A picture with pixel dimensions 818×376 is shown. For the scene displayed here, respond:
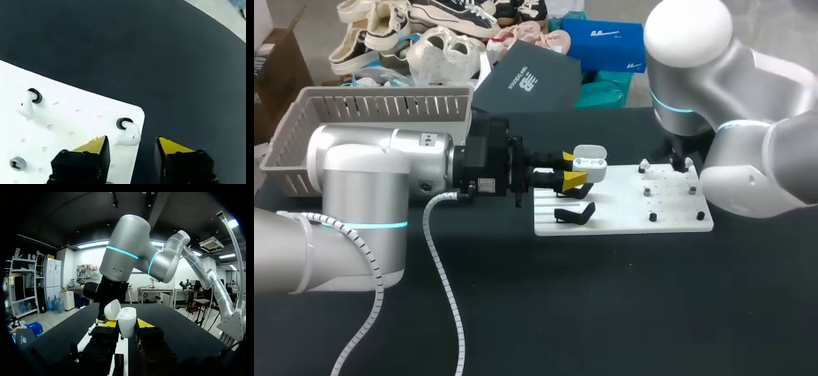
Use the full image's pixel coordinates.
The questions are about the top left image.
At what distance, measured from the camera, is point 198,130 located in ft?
0.59

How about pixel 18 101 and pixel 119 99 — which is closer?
pixel 18 101

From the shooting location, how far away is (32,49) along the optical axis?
140 millimetres

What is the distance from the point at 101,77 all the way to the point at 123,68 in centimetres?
2.5

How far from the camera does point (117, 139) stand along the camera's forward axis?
14.0 centimetres

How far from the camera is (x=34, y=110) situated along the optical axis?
0.408 ft

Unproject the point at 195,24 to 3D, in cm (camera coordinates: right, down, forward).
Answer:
(11.0, -10.3, 21.7)

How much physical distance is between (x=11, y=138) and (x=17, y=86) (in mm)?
46

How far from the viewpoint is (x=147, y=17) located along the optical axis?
0.19 m

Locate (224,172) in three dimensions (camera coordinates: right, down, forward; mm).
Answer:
(140, 120, 179)

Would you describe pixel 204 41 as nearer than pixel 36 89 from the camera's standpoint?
No

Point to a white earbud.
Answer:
(127, 131)

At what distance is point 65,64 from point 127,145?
0.312 ft

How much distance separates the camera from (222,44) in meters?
0.23

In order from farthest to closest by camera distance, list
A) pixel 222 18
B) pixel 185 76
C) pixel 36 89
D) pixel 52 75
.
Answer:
pixel 222 18 > pixel 185 76 > pixel 52 75 > pixel 36 89

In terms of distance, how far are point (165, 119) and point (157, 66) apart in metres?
0.06

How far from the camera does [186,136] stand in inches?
6.77

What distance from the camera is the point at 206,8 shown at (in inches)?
57.83
